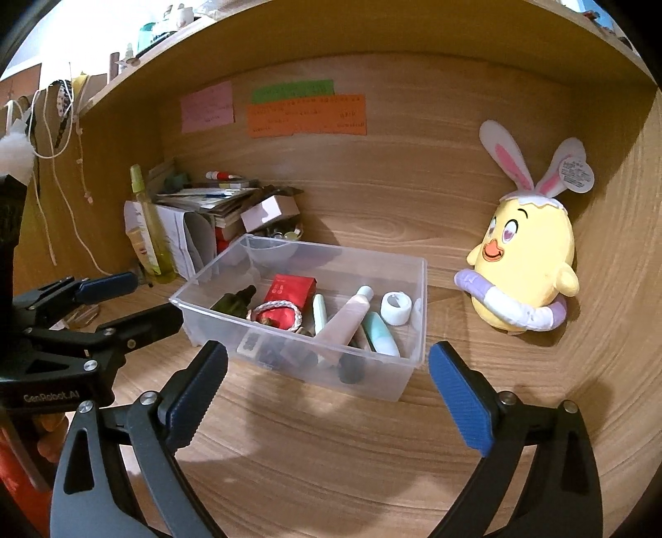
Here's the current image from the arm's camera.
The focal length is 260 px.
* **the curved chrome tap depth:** not in this picture
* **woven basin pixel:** no woven basin visible
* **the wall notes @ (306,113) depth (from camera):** 13.3 inches
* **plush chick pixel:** (526,257)
